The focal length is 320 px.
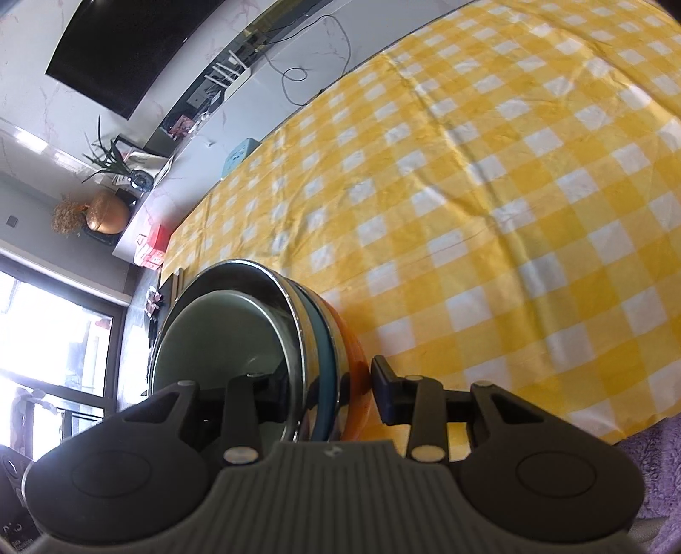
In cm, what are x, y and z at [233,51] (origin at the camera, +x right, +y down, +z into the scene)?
(-50.8, -116.7, 120.5)

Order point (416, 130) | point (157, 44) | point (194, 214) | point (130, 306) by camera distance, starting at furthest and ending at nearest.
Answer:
point (130, 306) > point (157, 44) > point (194, 214) > point (416, 130)

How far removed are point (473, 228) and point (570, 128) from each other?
0.439 feet

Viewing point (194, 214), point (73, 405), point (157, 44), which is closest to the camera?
point (194, 214)

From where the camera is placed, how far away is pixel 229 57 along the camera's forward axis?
47.72 inches

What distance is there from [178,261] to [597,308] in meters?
0.644

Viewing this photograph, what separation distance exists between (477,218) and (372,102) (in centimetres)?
24.2

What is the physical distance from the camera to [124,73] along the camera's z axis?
105.3 centimetres

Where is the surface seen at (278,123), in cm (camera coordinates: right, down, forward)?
(-27.9, -79.2, 139.5)

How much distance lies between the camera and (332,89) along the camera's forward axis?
448mm

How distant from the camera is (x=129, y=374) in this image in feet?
5.724

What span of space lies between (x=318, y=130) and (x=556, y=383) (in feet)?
1.375

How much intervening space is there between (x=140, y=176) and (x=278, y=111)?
3.067 ft

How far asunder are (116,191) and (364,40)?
1809 millimetres

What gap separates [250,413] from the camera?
7.3 centimetres

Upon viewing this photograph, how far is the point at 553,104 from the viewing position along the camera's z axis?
204mm

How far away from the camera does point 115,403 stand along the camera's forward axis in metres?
1.757

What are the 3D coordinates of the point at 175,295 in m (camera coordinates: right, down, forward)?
(-0.274, 0.016, 0.500)

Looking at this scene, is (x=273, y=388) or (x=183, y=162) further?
(x=183, y=162)

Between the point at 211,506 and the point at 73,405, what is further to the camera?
the point at 73,405

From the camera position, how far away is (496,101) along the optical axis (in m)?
0.246

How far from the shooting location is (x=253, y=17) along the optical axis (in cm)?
108.3
